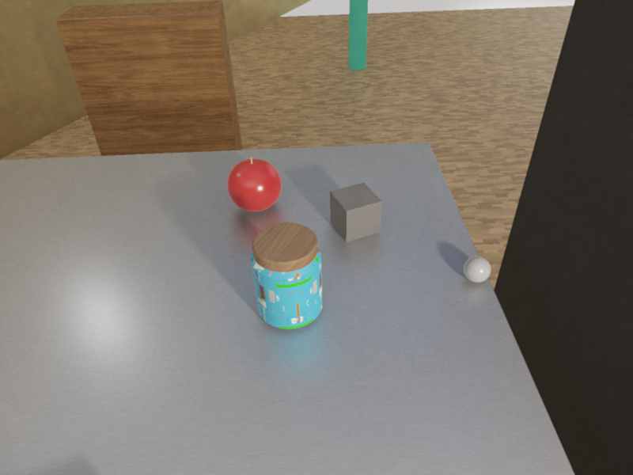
### depth of the ball at (477, 269)
No need to be exact.
623 mm

### How far is the cube at (355, 211) from where the picture was taken? No need to be exact.
685 mm

### Please compute the straight-line distance between the spot at (308, 290) and the ball at (477, 269). No need to be exact.
220 mm

### Find the distance between the spot at (115, 446) and the cube at (355, 211). No need to be exact.
398 mm

